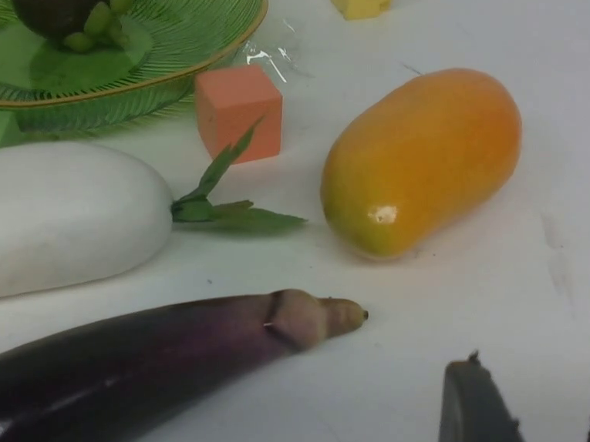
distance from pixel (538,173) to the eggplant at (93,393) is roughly 9.8 in
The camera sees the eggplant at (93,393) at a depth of 8.0 in.
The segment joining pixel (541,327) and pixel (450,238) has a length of 2.3 in.
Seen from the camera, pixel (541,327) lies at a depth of 11.0 in.
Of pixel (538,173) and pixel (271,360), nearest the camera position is pixel (271,360).
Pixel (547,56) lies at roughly 17.6 in from the camera.
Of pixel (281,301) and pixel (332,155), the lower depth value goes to pixel (281,301).
